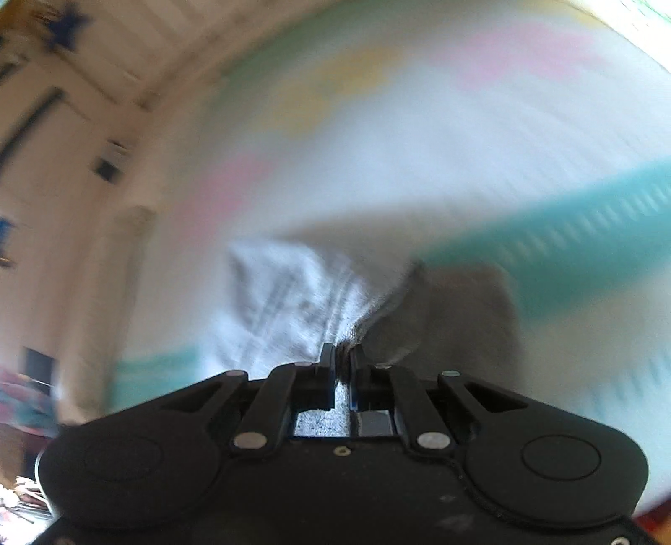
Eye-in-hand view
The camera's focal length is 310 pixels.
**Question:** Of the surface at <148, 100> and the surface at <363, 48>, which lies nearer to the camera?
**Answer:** The surface at <363, 48>.

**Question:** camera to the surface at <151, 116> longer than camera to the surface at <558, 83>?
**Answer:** Yep.

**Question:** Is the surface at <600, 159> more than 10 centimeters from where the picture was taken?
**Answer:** Yep.

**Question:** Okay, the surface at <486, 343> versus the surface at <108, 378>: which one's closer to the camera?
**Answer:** The surface at <486, 343>.

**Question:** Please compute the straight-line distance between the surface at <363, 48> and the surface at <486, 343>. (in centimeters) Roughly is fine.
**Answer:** 63 centimeters.

